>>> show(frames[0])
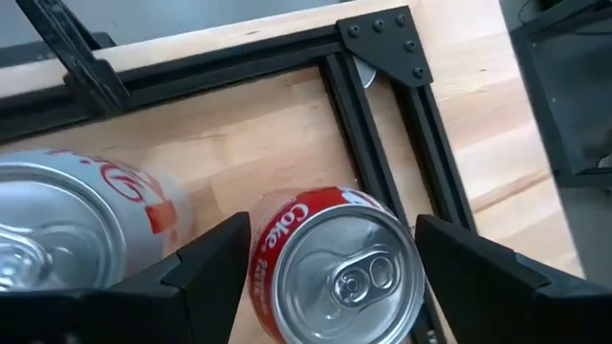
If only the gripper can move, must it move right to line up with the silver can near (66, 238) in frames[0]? no
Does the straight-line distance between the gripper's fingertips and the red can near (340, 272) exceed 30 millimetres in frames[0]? no
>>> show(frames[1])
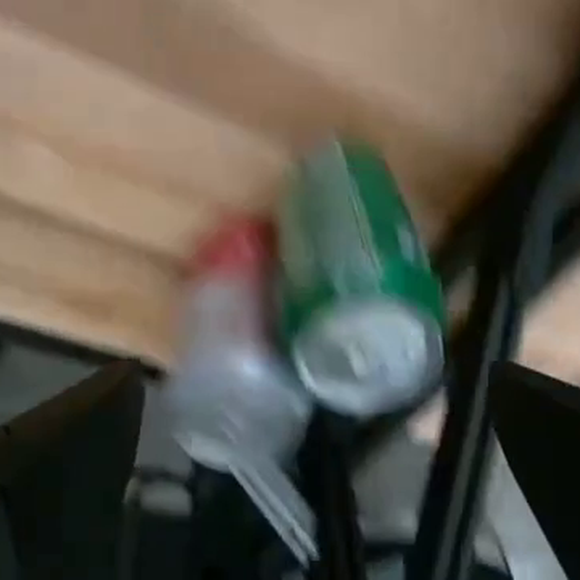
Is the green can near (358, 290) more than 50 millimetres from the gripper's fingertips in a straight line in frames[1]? yes
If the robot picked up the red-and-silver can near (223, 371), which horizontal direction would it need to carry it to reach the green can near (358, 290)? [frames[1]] right
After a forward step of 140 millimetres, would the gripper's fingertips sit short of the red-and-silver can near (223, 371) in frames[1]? no
